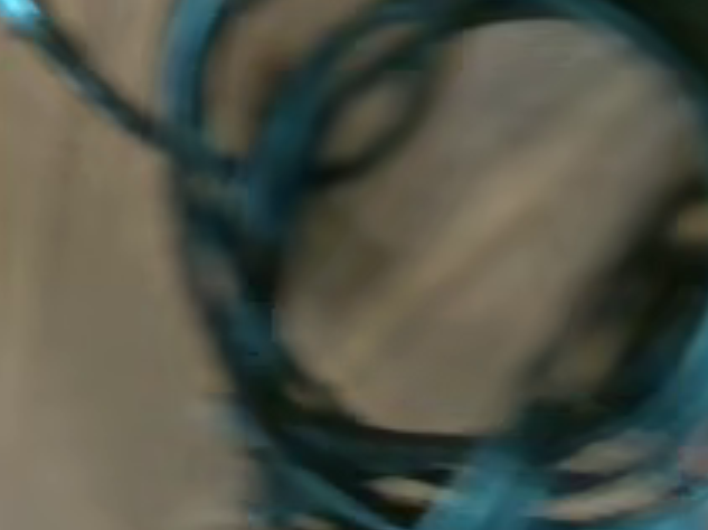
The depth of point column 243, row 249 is 24.1 cm.
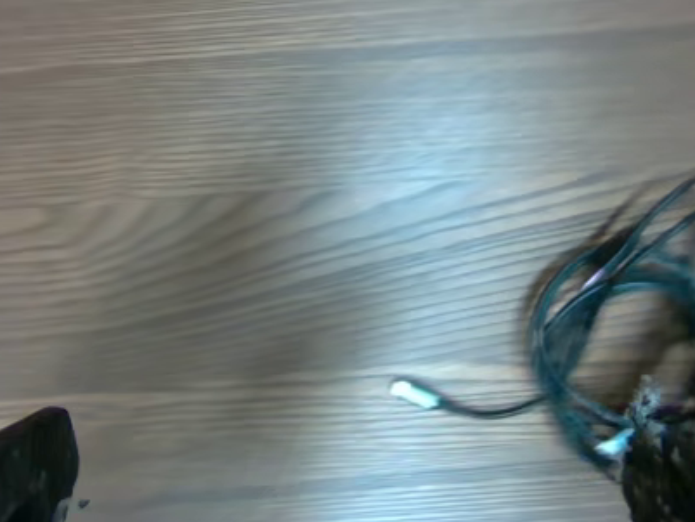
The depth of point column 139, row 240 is 37.0 cm.
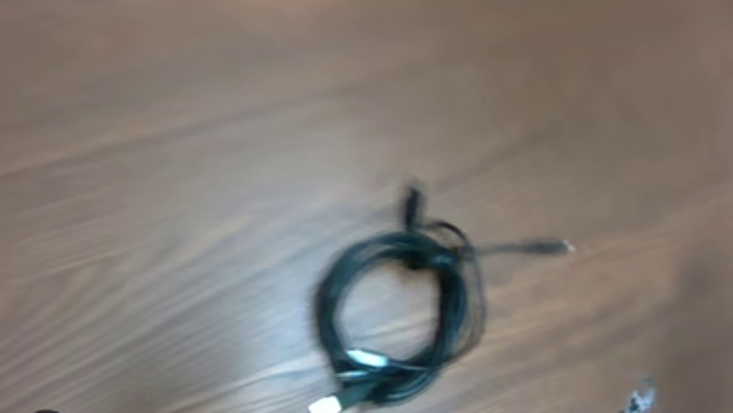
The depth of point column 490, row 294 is 47.7 cm.
